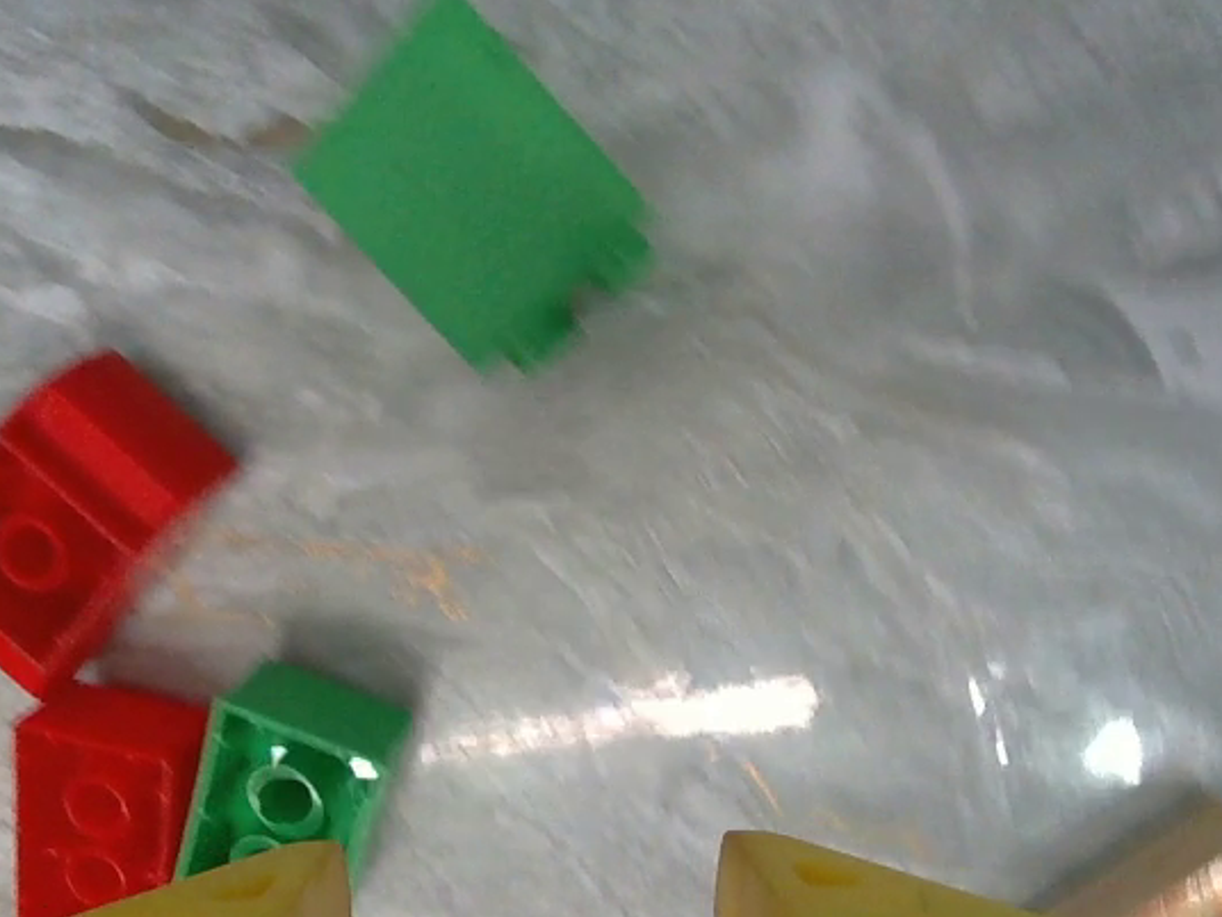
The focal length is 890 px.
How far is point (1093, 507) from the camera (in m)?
0.14
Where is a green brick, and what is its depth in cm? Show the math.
Location: (459, 176)
Endpoints: (370, 77), (575, 300)
Size in the image = √((575 - 370)² + (300 - 77)²) = 303 px
Physical size ≈ 3.9 cm
Distance = focal length × physical size / size in the image = 890 × 3.9 / 303 = 11.5 cm
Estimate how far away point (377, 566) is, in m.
0.17
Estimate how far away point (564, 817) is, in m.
0.17
